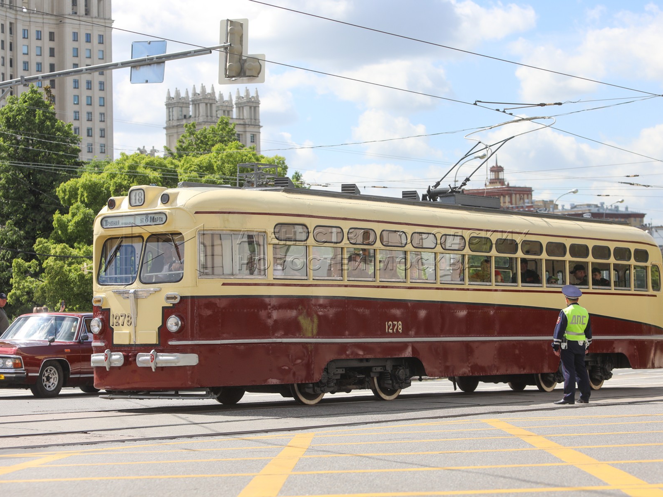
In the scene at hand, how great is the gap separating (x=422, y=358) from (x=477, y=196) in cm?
377

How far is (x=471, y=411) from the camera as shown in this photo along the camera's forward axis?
1332cm

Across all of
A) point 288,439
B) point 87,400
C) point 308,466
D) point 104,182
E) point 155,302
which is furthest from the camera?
point 104,182

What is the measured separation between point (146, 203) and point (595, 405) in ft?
22.7

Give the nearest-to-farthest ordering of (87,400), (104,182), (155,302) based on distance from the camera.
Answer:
(155,302), (87,400), (104,182)

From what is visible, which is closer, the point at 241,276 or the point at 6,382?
the point at 241,276

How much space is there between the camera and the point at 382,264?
15.2 meters

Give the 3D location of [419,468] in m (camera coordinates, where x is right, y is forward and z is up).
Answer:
(0.70, 8.18, -1.75)

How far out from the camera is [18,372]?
17320 mm

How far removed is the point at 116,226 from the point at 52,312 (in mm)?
5194

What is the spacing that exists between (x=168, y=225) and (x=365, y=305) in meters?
3.15

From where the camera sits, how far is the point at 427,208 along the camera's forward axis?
1630 cm

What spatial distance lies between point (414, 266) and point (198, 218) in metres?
3.77

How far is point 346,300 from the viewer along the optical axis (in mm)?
14657

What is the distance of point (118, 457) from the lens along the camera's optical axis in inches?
355

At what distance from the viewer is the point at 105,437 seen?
10.6 m

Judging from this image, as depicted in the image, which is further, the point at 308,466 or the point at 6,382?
the point at 6,382

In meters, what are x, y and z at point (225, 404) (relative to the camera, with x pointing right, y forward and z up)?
(-1.55, 14.92, -2.27)

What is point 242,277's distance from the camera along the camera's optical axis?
44.9ft

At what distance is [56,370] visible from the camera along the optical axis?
1815cm

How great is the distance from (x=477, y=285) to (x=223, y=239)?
4.91m

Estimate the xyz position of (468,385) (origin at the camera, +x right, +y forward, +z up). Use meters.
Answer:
(2.44, 18.20, -2.44)

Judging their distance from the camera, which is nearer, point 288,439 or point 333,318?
point 288,439
